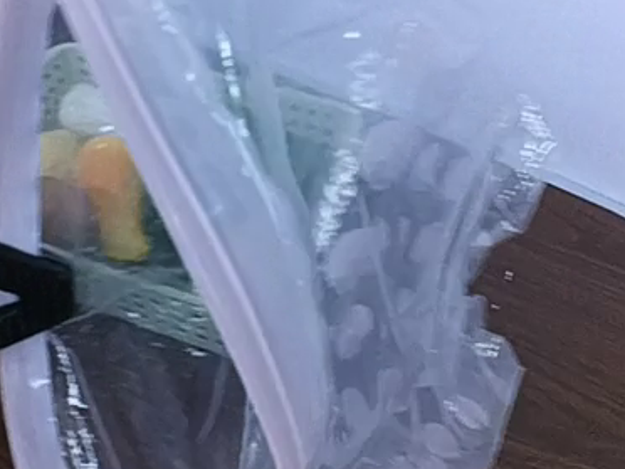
does pixel x=597, y=217 exceed 20 cm in distance from the camera
True or false?
True
What's the as-the-crow-flies distance from pixel x=46, y=295 to pixel x=32, y=370 (cm)? Digits only.
2.5
Is pixel x=577, y=293 further away from the camera than pixel x=509, y=458? True or false?
True
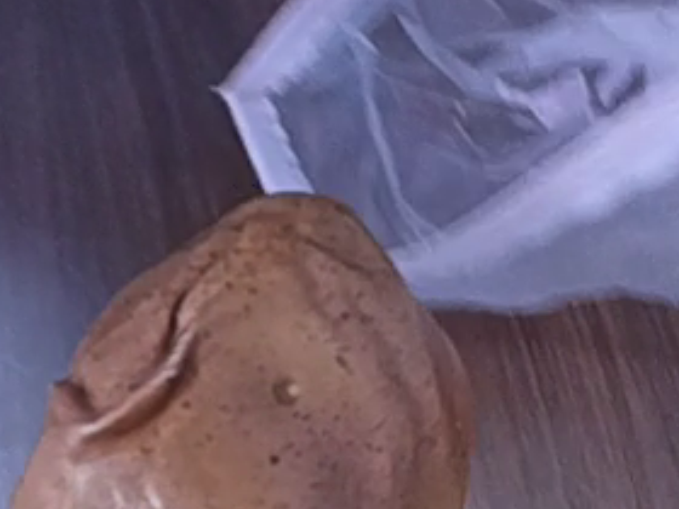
does pixel x=122, y=42 exceed 70 cm in distance from the camera
True or false?
False
What's the as-the-crow-flies distance from pixel x=37, y=408 to pixel x=413, y=318 (cm)? Digits only.
29.2
Is pixel x=403, y=432 further away from the camera than pixel x=37, y=408? True or false?
False
